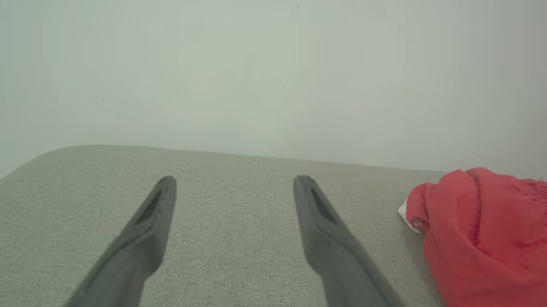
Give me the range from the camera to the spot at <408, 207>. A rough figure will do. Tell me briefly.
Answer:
Approximately 33cm.
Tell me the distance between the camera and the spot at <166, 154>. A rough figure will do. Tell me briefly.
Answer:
44cm, roughly.
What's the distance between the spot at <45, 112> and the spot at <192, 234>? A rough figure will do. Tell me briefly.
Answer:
approx 53cm
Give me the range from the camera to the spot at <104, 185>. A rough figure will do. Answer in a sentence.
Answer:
That's 33cm.
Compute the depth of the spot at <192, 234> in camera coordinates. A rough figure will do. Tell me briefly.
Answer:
Estimated at 27cm.
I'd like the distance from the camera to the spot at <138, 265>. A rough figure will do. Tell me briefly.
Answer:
Somewhere near 7cm.
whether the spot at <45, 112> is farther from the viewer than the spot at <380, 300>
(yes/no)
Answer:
Yes.
